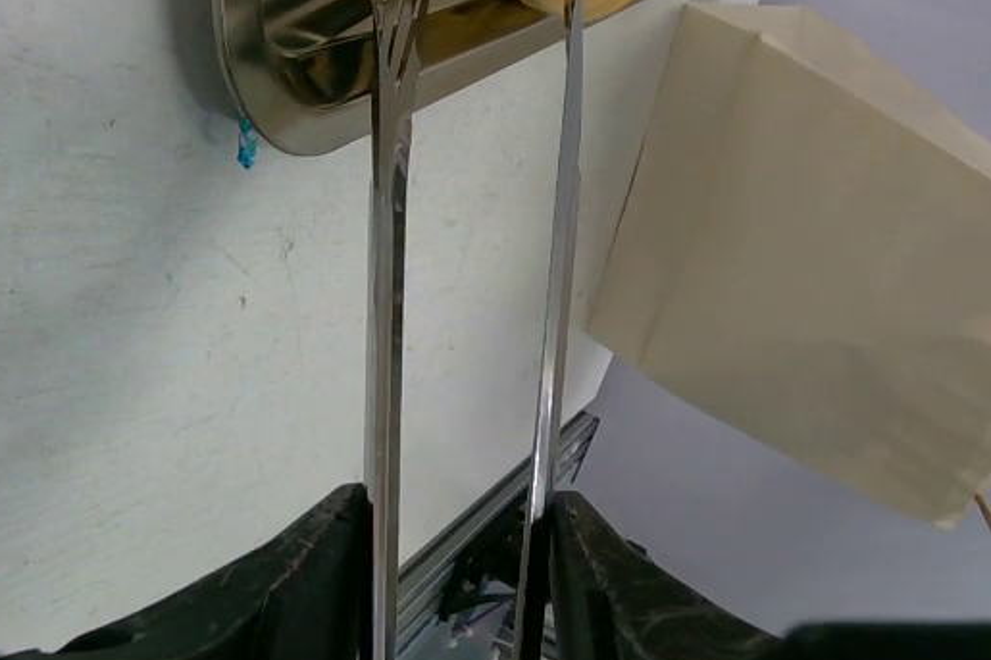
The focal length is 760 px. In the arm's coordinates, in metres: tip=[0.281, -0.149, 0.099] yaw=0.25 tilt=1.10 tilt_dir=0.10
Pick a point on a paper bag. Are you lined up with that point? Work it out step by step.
Paper bag: pixel (839, 276)
Where the gripper would land if it went straight down: (133, 348)
Gap right in the image ≈ 0.280 m
Gap up in the image ≈ -0.169 m, after correcting for the viewing angle (in raw pixels, the point is above the landing spot)
Image right, in the arm's axes = (cos(yaw), sin(yaw)) = (cos(0.25), sin(0.25)) = (0.969, 0.247)
Image up, in the arm's axes = (-sin(yaw), cos(yaw)) = (-0.247, 0.969)
Move = gap right * image right + gap up * image up = 0.280 * (0.969, 0.247) + (-0.169) * (-0.247, 0.969) = (0.313, -0.095) m
Goal = tip + move = (0.281, -0.149) + (0.313, -0.095) = (0.594, -0.244) m
Distance to move = sqrt(0.313^2 + (-0.095)^2) = 0.327 m
Lined up (within 0.02 m)? 0.327 >= 0.02, so no
